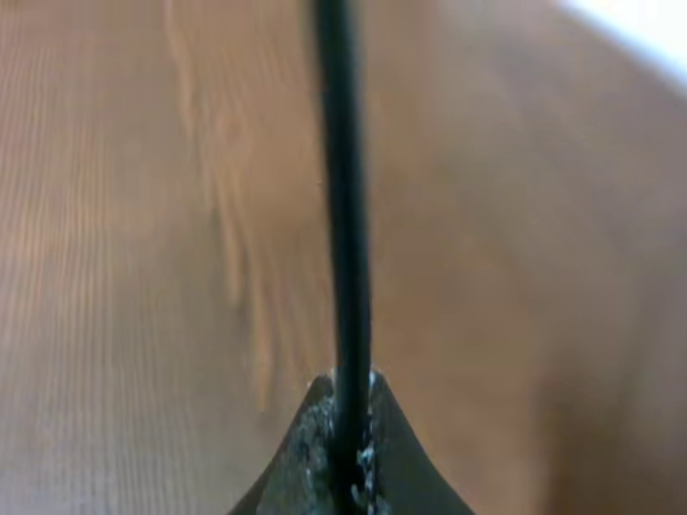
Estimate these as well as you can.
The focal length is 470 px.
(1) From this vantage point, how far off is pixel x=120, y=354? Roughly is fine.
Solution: 248 mm
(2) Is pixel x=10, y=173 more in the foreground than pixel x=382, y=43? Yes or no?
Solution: yes
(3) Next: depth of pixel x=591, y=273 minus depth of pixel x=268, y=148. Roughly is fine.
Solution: -82 mm
